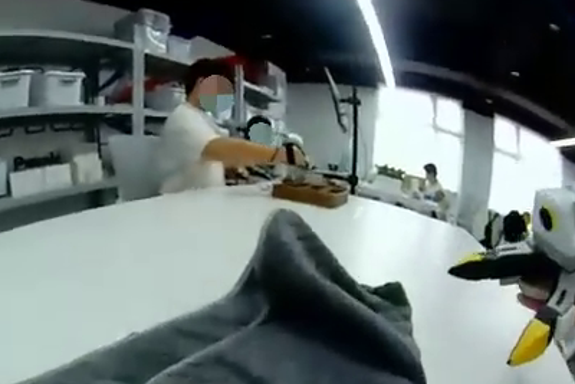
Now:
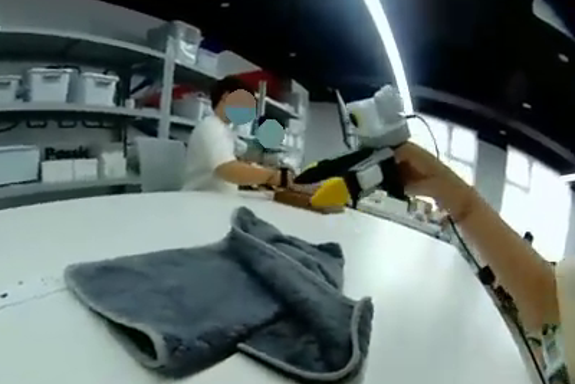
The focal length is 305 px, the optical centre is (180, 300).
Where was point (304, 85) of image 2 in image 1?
[280, 67]
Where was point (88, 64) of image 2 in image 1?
[52, 62]
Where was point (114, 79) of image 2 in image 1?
[79, 76]
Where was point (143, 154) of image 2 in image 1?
[117, 154]
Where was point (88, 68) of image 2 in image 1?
[52, 66]
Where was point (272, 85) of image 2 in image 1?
[248, 69]
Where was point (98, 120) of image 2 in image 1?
[67, 121]
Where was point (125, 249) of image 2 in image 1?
[90, 328]
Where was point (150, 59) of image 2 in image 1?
[117, 51]
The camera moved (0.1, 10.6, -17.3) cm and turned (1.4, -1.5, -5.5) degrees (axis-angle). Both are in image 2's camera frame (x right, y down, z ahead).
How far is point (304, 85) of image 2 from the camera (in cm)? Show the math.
In image 1: (280, 67)
Lens distortion: too large to triangulate
Depth: about 417.5 cm
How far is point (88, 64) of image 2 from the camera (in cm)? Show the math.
In image 1: (52, 62)
Lens distortion: too large to triangulate
Depth: about 207.7 cm
